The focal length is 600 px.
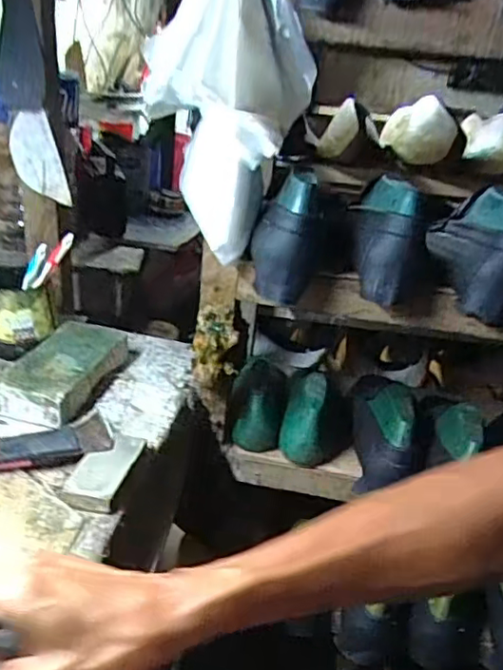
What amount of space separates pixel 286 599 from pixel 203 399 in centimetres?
45.2

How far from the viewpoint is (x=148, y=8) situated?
2.196 m

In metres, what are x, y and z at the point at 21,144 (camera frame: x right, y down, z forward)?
(-0.297, -0.236, 0.818)

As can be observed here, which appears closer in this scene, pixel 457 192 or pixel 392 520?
pixel 392 520

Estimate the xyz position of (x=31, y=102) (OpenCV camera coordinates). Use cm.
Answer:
(-27.3, -27.9, 79.7)

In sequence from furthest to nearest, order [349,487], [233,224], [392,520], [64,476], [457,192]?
[457,192] → [349,487] → [233,224] → [64,476] → [392,520]

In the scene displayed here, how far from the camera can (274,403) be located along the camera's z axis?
797mm

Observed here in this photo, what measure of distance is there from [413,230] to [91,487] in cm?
39.2

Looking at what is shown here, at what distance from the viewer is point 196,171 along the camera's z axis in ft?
2.107

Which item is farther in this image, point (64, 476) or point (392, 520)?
point (64, 476)

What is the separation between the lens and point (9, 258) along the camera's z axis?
40.93 inches

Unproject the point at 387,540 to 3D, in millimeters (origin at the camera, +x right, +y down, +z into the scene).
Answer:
(81, 122, 345)

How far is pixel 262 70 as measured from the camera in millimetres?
612

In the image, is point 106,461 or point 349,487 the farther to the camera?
point 349,487

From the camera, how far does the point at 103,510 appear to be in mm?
524

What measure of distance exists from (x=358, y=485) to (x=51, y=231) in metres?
0.528

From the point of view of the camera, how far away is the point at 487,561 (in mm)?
356

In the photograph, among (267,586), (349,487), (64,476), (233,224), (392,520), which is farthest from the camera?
(349,487)

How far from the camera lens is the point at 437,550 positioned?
34.9 centimetres

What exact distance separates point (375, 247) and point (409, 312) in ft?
0.289

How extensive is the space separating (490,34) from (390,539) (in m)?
0.451

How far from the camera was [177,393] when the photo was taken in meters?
0.729

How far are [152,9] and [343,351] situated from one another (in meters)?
1.567
